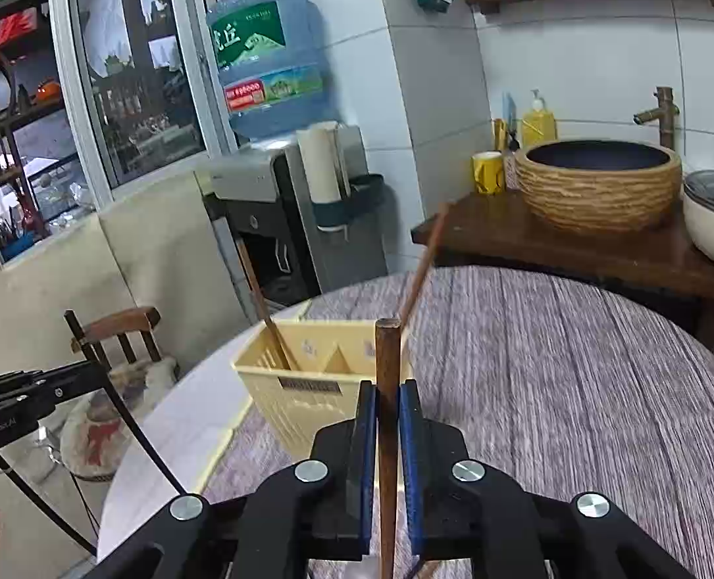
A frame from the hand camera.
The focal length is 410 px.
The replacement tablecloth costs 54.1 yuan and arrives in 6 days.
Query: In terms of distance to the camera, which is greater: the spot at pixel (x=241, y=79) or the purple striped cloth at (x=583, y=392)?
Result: the spot at pixel (x=241, y=79)
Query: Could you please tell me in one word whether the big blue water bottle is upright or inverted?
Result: Inverted
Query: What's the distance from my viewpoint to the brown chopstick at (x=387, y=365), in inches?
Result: around 4.2 inches
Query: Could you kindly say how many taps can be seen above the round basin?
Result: Just one tap
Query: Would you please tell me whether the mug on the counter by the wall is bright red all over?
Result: No, the mug is mainly yellow.
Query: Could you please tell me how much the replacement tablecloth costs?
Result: The replacement tablecloth costs 54.1 yuan.
